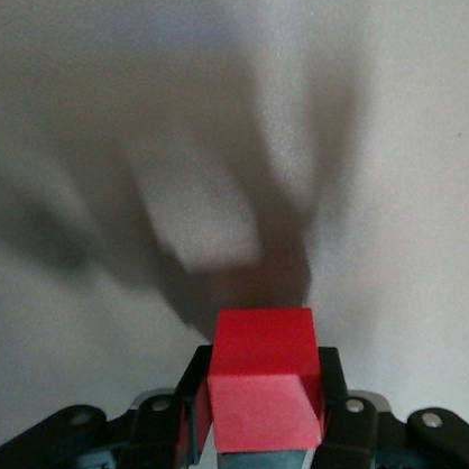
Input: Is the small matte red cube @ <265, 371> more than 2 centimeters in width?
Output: Yes.
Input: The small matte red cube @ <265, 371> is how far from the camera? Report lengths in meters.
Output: 0.136
